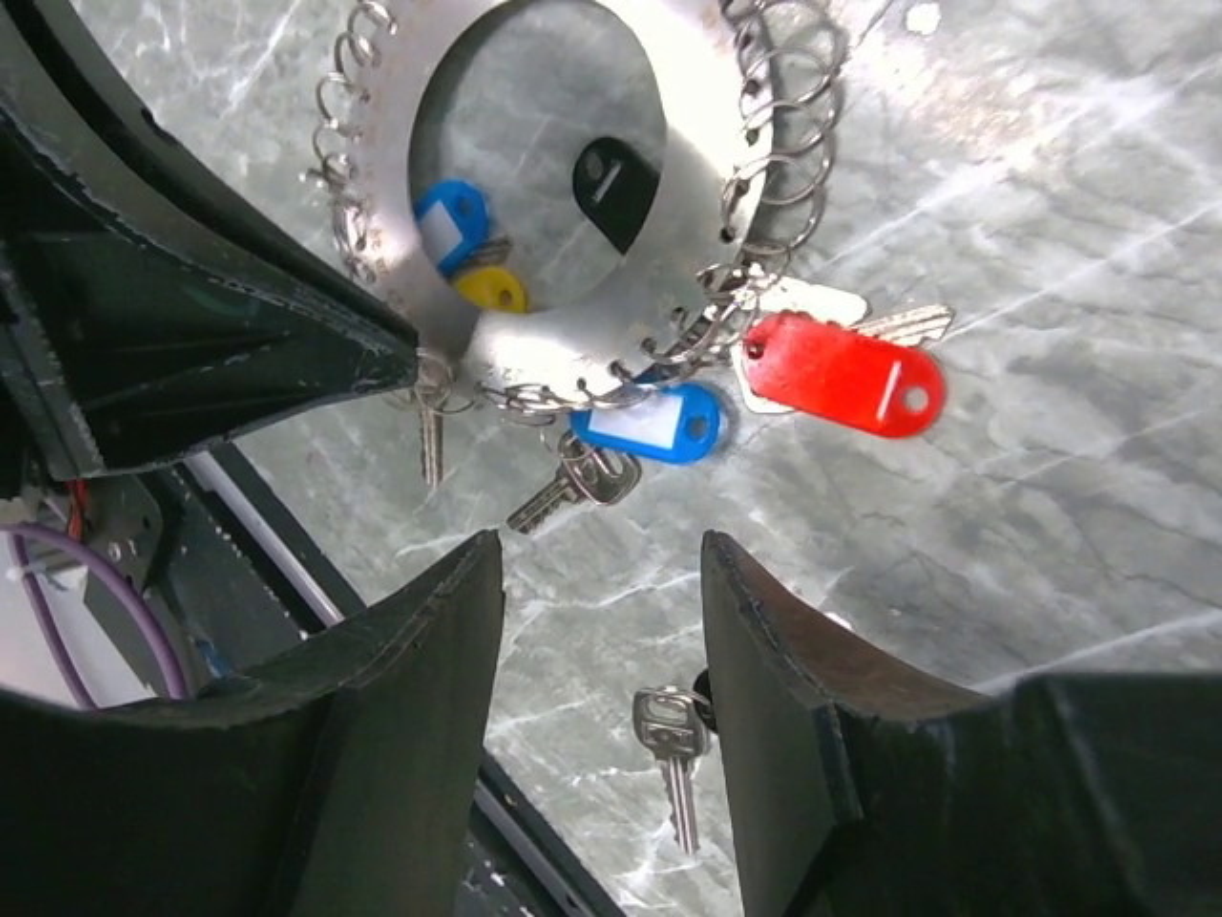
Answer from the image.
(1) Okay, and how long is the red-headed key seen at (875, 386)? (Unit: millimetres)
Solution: close to 49 millimetres
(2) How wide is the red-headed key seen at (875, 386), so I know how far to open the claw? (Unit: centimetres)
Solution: I'd say 2.0 centimetres.
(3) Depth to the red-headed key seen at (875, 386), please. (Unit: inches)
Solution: Looks like 6.8 inches.
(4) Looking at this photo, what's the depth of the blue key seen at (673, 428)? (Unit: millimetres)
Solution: Maybe 197 millimetres.
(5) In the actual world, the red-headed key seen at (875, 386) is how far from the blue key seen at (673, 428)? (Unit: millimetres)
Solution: ~52 millimetres
